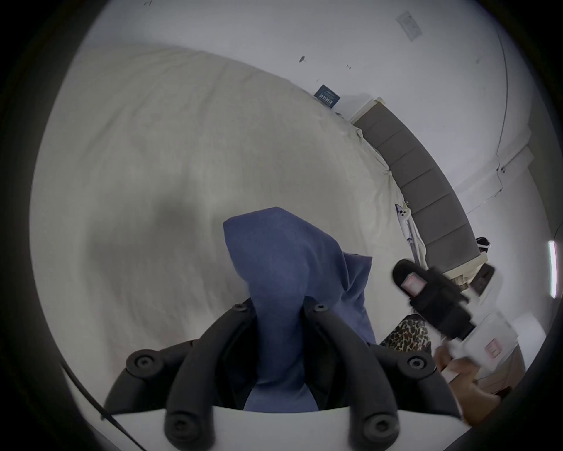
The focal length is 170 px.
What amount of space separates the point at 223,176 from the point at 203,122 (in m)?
0.114

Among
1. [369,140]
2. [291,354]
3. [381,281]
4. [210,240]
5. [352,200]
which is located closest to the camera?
[291,354]

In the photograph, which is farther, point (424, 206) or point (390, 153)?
point (390, 153)

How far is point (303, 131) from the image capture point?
0.399 metres

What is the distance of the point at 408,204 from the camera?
2.248 feet

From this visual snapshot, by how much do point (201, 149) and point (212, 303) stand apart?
0.612ft

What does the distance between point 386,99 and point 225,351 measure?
1581 millimetres

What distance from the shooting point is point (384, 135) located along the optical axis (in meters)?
0.804

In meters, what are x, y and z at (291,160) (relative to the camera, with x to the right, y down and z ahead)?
(0.018, -0.125, 0.300)

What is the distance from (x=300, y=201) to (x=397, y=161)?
84.9cm

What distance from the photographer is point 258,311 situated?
0.091 m

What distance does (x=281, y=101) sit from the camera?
17.17 inches

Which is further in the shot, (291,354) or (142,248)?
(142,248)

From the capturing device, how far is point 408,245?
1.807 feet

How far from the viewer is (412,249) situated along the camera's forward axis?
56.7 cm

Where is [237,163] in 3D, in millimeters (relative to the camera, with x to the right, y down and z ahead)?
(-63, -88, 217)

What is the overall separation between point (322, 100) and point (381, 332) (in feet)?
4.158

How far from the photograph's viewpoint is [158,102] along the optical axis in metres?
0.170

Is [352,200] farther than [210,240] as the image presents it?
Yes

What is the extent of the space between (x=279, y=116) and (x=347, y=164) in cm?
25.4

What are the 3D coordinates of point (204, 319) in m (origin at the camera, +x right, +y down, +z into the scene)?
(-0.069, 0.083, 0.122)

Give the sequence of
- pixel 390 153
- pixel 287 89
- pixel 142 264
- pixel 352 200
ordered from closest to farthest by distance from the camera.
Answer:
pixel 142 264 → pixel 352 200 → pixel 287 89 → pixel 390 153

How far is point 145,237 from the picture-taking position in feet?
0.386
